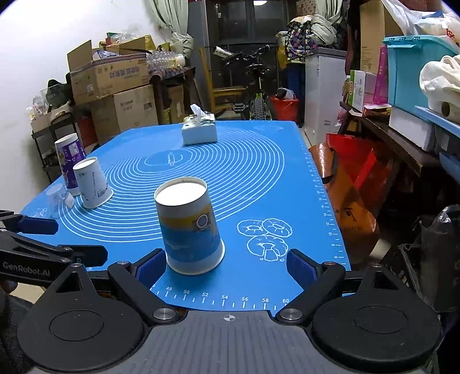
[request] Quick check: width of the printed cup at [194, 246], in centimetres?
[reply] Just about 5.4 cm.
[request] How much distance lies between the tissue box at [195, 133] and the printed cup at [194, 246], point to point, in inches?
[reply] Roughly 15.8 in.
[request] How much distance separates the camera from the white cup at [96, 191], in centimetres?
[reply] Maybe 32.7 cm.
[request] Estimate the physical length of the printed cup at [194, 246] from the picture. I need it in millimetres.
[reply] Somewhere around 100 mm.
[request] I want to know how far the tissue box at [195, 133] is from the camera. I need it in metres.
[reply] 0.529 m, roughly.
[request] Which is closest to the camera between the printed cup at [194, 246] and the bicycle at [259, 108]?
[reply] the printed cup
